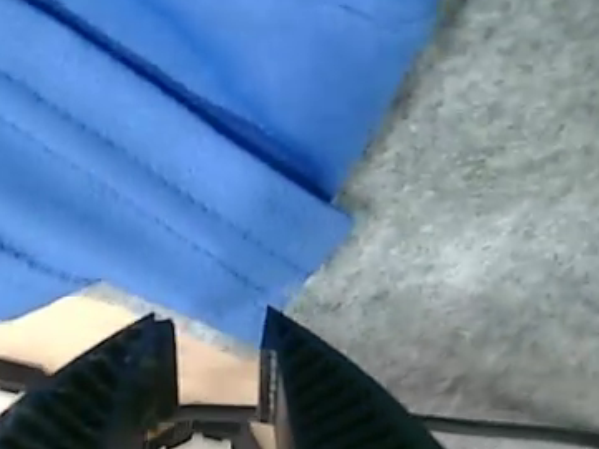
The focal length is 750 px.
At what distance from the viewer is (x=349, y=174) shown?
0.131m

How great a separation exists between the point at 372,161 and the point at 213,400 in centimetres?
8.7

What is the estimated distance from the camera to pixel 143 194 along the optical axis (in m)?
0.130

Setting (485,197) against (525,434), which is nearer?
(485,197)

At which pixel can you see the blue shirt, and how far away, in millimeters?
(43,95), 122 millimeters

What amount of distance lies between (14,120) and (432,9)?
70mm

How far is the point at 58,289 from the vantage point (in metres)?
0.142

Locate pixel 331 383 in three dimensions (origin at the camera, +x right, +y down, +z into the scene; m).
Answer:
(0.005, 0.024, 0.114)

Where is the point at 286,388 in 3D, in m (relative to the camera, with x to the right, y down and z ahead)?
(-0.002, 0.025, 0.113)

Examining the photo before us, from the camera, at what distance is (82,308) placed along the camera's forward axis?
16.8cm

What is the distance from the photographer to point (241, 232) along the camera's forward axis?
133 millimetres

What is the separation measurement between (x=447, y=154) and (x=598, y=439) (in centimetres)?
9.2

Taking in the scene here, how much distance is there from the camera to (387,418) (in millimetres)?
105

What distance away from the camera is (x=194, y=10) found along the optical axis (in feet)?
0.361

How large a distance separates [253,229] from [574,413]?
0.302 ft

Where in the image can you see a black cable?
(594, 439)

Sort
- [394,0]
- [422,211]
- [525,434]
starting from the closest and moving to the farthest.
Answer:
[394,0] < [422,211] < [525,434]

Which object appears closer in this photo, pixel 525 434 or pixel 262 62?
pixel 262 62

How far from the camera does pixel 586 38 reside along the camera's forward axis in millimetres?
111
